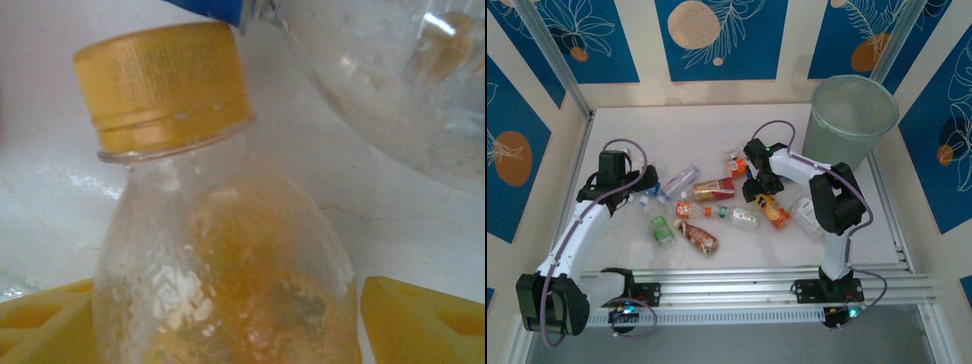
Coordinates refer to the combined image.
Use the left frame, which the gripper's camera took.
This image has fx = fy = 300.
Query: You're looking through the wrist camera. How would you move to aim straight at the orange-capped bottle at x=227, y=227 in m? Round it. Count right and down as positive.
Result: +0.00, -0.03
